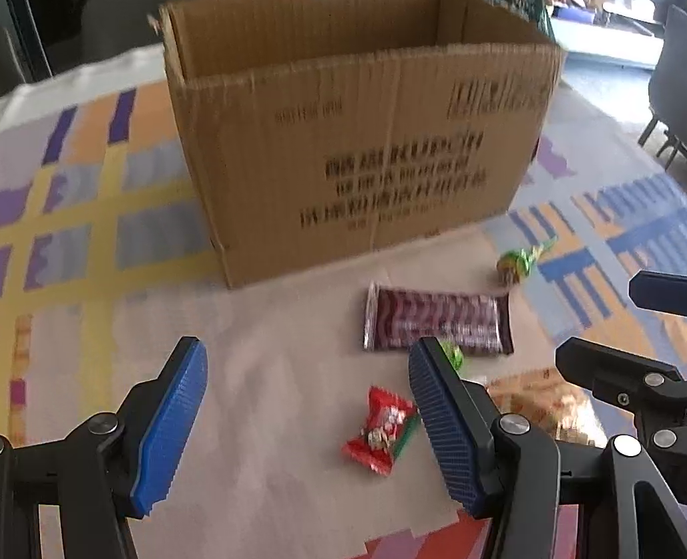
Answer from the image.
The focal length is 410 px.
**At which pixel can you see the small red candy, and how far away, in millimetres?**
(379, 430), 202 millimeters

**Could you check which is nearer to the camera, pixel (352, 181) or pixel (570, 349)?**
pixel (570, 349)

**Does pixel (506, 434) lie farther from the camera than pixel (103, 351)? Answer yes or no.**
no

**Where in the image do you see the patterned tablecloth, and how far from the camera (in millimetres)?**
(45, 253), 275 millimeters

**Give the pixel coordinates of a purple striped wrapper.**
(436, 319)

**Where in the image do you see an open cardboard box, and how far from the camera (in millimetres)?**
(359, 133), 194 millimeters

